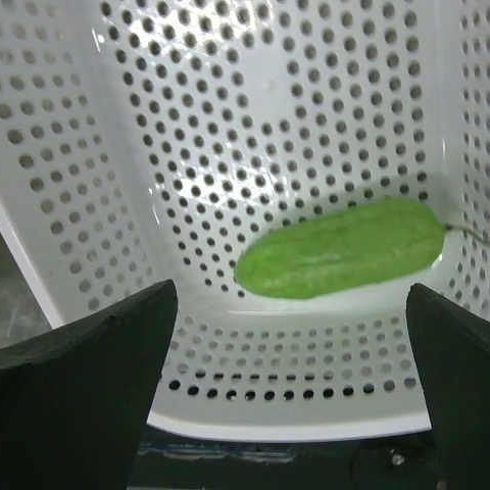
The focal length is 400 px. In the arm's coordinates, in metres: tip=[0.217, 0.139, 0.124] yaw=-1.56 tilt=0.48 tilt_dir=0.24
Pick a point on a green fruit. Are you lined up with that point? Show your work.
Green fruit: pixel (389, 239)
Where the gripper would land: (312, 215)
Error right in the picture ≈ 0.042 m
Error up in the picture ≈ -0.006 m
Picture right, in the arm's axes = (cos(yaw), sin(yaw)) = (cos(-1.56), sin(-1.56)) = (0.011, -1.000)
Picture up, in the arm's axes = (-sin(yaw), cos(yaw)) = (1.000, 0.011)
Move = error right × picture right + error up × picture up = 0.042 × (0.011, -1.000) + (-0.006) × (1.000, 0.011) = (-0.006, -0.042) m
Goal = tip + move = (0.217, 0.139) + (-0.006, -0.042) = (0.211, 0.097) m
Length of the move = √((-0.006)² + (-0.042)²) = 0.042 m
Lined up (within 0.02 m)? 0.042 ≥ 0.02, so no
